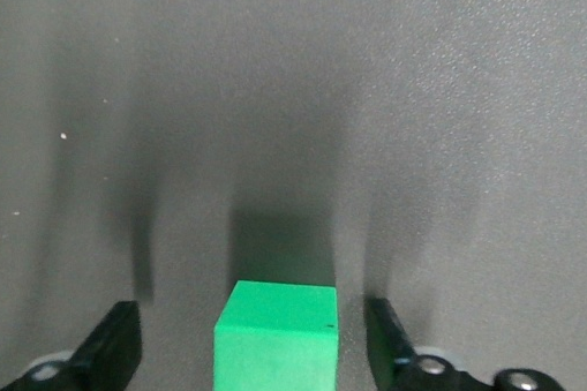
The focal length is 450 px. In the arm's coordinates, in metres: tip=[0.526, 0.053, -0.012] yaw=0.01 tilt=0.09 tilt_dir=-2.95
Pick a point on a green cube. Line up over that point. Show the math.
Green cube: pixel (277, 362)
Where the gripper would land: (254, 334)
Offset right in the image ≈ 0.014 m
Offset up in the image ≈ 0.015 m (as if seen from straight overhead; perspective puts the point's pixel below the landing spot)
Image right, in the arm's axes = (cos(yaw), sin(yaw)) = (cos(0.01), sin(0.01)) = (1.000, 0.010)
Image up, in the arm's axes = (-sin(yaw), cos(yaw)) = (-0.010, 1.000)
Move = offset right · image right + offset up · image up = 0.014 · (1.000, 0.010) + 0.015 · (-0.010, 1.000) = (0.014, 0.015) m
New position = tip + move = (0.526, 0.053) + (0.014, 0.015) = (0.540, 0.068) m
Length of the move = √(0.014² + 0.015²) = 0.021 m
Lined up before moving (within 0.02 m)? 0.021 ≥ 0.02, so no
